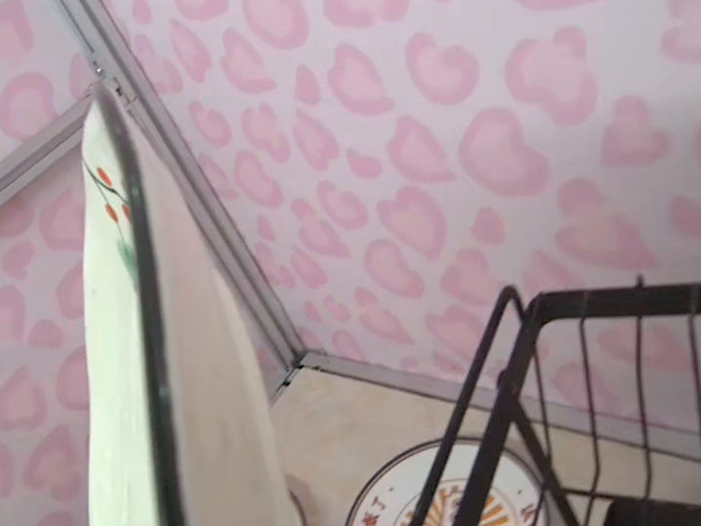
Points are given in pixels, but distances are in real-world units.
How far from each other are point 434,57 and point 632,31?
13.6cm

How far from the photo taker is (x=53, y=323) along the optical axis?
68.9 cm

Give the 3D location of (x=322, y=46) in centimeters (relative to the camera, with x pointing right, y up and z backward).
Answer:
(-2.7, 16.8, -55.5)

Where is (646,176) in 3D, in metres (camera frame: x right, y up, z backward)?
(0.190, 0.052, -0.464)

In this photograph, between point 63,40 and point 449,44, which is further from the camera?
point 63,40

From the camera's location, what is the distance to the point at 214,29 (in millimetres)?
614

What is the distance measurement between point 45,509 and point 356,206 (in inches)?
18.27

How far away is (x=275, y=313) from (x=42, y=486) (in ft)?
1.120

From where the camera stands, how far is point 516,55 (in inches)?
18.24

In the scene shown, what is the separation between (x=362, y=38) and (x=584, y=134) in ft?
0.584

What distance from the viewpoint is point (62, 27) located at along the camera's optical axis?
68.3cm

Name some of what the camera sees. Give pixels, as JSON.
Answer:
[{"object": "cream branch plate", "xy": [206, 352]}]

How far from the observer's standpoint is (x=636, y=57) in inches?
16.59

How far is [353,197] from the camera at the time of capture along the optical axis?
649 mm

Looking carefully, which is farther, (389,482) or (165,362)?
(389,482)

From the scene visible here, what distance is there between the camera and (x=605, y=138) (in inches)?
18.27

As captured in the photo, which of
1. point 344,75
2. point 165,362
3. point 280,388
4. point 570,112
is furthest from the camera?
point 280,388

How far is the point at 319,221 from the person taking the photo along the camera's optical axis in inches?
27.75
